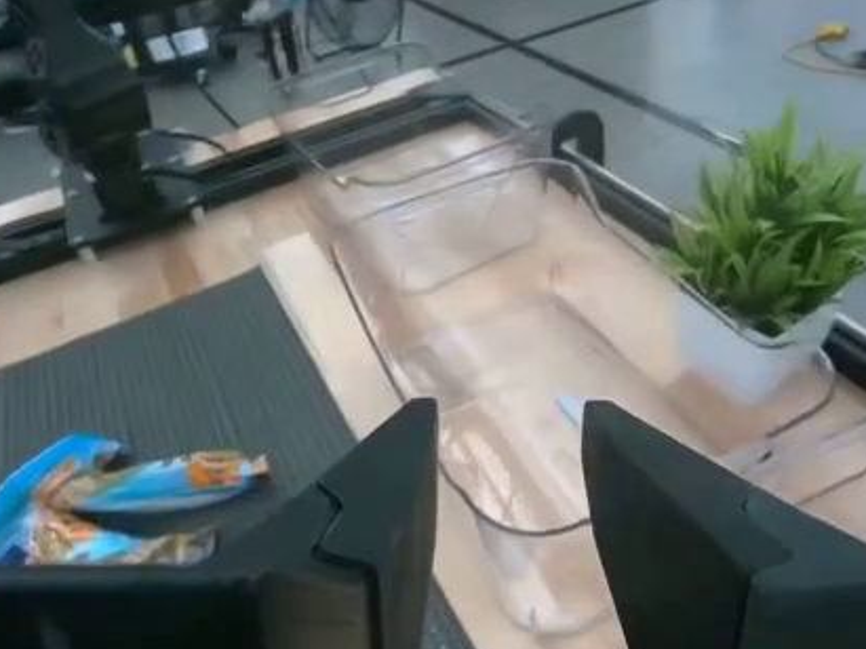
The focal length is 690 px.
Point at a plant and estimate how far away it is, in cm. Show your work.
Pixel: (789, 230)
Edge pixels: (728, 165), (834, 296)
Apparent size = sqrt((834 - 728)^2 + (296 - 165)^2) = 169 px
Physical size: about 8.7 cm
Distance = focal length * physical size / apparent size = 690 * 8.7 / 169 = 35.5 cm
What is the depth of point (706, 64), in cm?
302.5
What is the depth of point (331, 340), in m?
0.509
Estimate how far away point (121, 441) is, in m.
0.454
